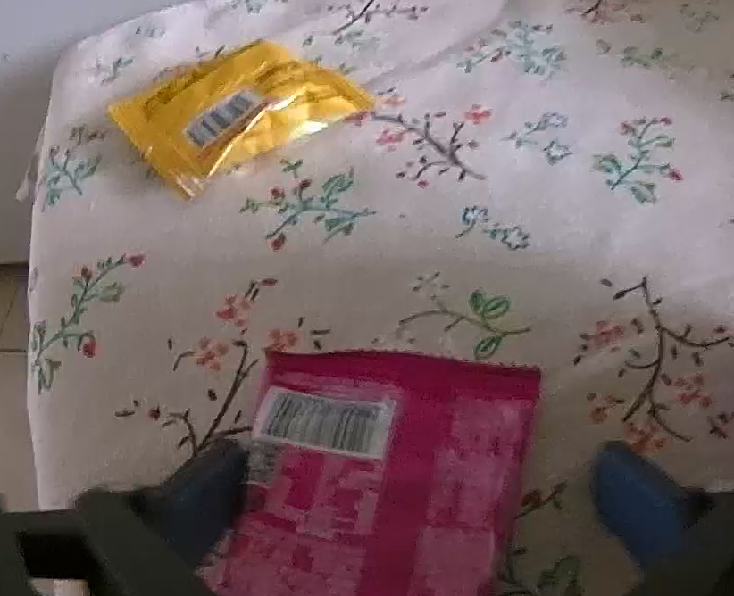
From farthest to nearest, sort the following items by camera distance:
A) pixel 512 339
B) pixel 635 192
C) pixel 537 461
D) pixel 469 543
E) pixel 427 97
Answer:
pixel 427 97
pixel 635 192
pixel 512 339
pixel 537 461
pixel 469 543

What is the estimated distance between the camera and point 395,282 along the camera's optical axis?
0.19 metres

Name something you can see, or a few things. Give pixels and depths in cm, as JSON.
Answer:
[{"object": "pink snack packet", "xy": [404, 481], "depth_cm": 14.2}, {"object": "yellow packet", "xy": [240, 113], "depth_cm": 22.3}, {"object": "floral tablecloth", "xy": [610, 96], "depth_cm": 24.3}]

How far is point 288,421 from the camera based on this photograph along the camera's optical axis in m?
0.15

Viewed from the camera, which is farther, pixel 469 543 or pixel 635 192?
pixel 635 192

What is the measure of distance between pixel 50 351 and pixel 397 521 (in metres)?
0.12

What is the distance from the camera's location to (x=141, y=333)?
0.614 feet

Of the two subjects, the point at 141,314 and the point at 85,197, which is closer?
the point at 141,314

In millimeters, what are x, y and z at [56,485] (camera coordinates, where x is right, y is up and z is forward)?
(-84, -50, 161)

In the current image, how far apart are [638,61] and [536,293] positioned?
0.472 feet

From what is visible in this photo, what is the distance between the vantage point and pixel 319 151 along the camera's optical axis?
23.0cm

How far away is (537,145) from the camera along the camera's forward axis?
0.736ft

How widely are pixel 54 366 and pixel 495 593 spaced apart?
0.14 metres

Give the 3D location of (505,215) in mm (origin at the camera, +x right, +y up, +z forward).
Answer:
(43, 26, 205)

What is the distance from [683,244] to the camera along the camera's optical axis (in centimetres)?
19.2

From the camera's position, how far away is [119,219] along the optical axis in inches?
8.57

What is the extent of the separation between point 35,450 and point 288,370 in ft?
0.27

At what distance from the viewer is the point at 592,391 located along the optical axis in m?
0.16
